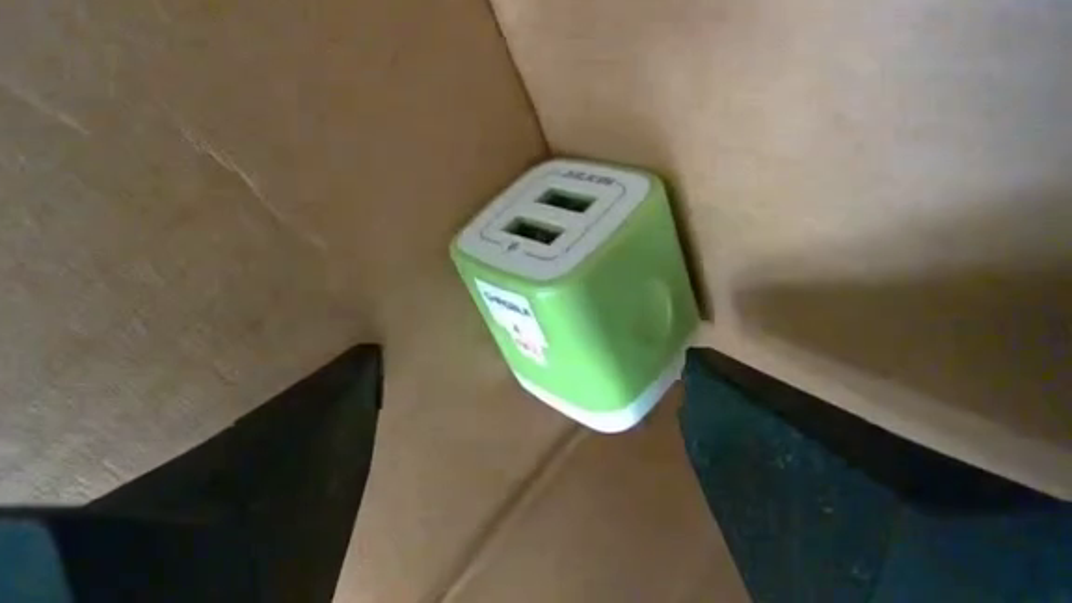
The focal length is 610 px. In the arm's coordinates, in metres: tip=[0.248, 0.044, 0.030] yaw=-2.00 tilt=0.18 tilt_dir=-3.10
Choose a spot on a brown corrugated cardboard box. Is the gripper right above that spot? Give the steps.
Brown corrugated cardboard box: at (162, 157)
Spot straight below the gripper: (528, 363)
Gap right in the picture ≈ -0.053 m
Gap up in the picture ≈ 0.042 m
Picture right, in the arm's axes = (cos(yaw), sin(yaw)) = (cos(-2.00), sin(-2.00)) = (-0.416, -0.909)
Picture up, in the arm's axes = (-sin(yaw), cos(yaw)) = (0.909, -0.416)
Move = gap right * picture right + gap up * picture up = -0.053 * (-0.416, -0.909) + 0.042 * (0.909, -0.416) = (0.060, 0.031) m
Goal = tip + move = (0.248, 0.044) + (0.060, 0.031) = (0.308, 0.075) m
Distance to move = sqrt(0.060^2 + 0.031^2) = 0.068 m
Lined up (within 0.02 m)? 0.068 >= 0.02, so no
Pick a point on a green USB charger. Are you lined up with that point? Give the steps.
Green USB charger: at (579, 293)
Spot straight below the gripper: (528, 363)
Gap right in the picture ≈ 0.006 m
Gap up in the picture ≈ 0.020 m
Picture right, in the arm's axes = (cos(yaw), sin(yaw)) = (cos(-2.00), sin(-2.00)) = (-0.416, -0.909)
Picture up, in the arm's axes = (-sin(yaw), cos(yaw)) = (0.909, -0.416)
Move = gap right * picture right + gap up * picture up = 0.006 * (-0.416, -0.909) + 0.020 * (0.909, -0.416) = (0.016, -0.014) m
Goal = tip + move = (0.248, 0.044) + (0.016, -0.014) = (0.264, 0.030) m
Distance to move = sqrt(0.016^2 + (-0.014)^2) = 0.021 m
Lined up (within 0.02 m)? 0.021 >= 0.02, so no
